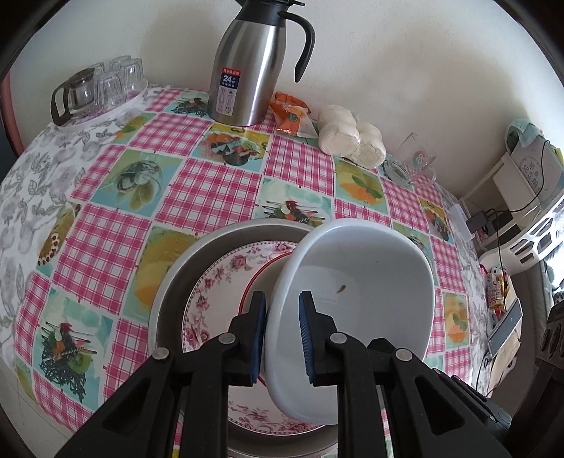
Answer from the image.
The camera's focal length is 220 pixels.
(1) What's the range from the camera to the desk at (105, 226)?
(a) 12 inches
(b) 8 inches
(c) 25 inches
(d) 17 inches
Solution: (b)
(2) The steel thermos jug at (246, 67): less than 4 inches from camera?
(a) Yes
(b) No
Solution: (b)
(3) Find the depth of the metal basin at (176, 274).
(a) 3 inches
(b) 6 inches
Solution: (b)
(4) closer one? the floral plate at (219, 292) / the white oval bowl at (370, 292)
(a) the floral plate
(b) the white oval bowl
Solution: (b)
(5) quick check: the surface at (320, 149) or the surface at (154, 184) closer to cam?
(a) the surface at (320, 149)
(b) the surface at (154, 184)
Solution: (b)
